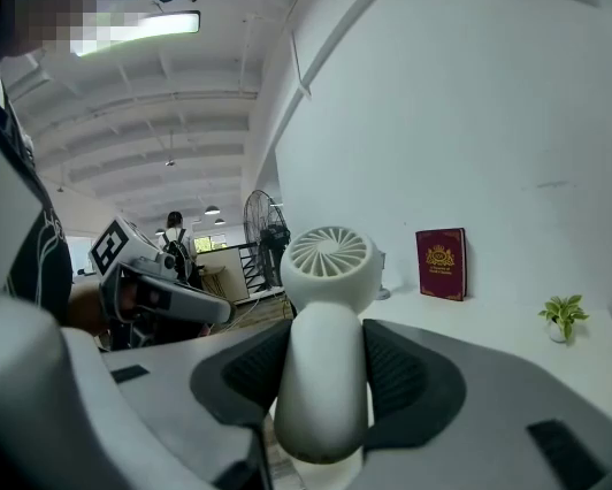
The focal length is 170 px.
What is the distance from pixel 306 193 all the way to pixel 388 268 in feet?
2.916

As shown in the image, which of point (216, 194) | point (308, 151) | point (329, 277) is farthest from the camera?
point (216, 194)

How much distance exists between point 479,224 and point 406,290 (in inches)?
13.76

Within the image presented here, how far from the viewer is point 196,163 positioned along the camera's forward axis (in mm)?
3761

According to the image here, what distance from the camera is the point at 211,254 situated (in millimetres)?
2464

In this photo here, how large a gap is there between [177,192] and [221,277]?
3.490 metres

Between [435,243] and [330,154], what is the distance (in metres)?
0.769

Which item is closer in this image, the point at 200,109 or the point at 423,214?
the point at 423,214

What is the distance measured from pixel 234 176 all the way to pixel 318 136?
14.797ft

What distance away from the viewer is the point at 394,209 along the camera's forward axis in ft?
2.041

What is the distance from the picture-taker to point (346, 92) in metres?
0.686

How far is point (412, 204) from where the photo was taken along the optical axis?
1.773ft

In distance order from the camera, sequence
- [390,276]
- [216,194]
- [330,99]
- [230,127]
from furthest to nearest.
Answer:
[216,194], [230,127], [330,99], [390,276]

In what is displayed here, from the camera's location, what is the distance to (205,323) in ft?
0.612

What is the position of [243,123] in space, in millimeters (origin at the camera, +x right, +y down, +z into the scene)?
(-1322, -2381, 2967)

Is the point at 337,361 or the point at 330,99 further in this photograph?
the point at 330,99

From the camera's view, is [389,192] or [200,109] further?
[200,109]

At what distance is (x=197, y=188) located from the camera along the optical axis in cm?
440.3

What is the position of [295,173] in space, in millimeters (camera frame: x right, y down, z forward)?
(-108, -640, 1484)

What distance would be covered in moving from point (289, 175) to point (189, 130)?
2618 mm

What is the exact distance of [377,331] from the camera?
86 millimetres

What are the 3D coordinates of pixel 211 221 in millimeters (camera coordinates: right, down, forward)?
(-2797, -652, 4859)

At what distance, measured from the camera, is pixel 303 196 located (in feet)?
4.641
